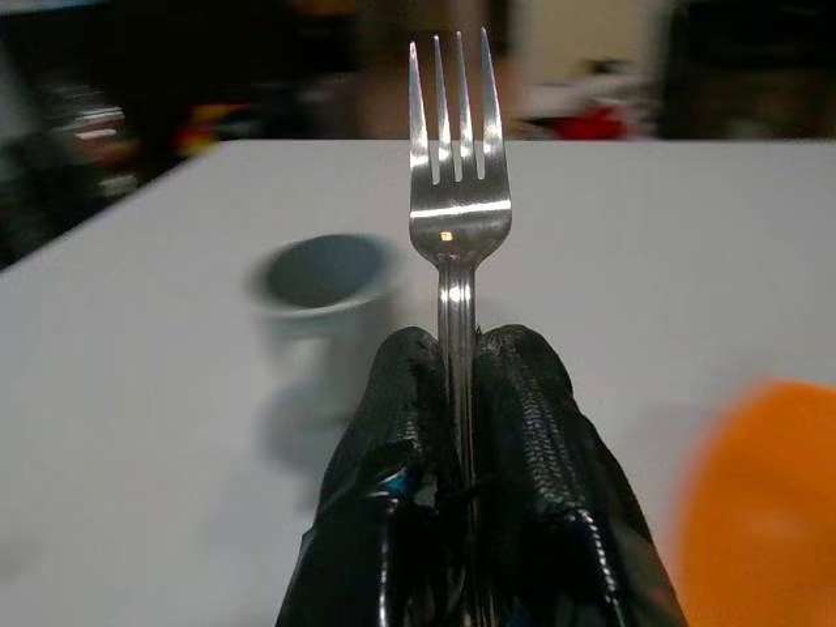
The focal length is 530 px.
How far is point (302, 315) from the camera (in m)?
0.238
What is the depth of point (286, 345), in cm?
24.2
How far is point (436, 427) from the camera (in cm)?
6.7
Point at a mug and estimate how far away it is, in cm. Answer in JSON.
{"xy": [329, 312], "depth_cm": 24.0}
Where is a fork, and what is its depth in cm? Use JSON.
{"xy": [460, 203], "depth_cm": 11.8}
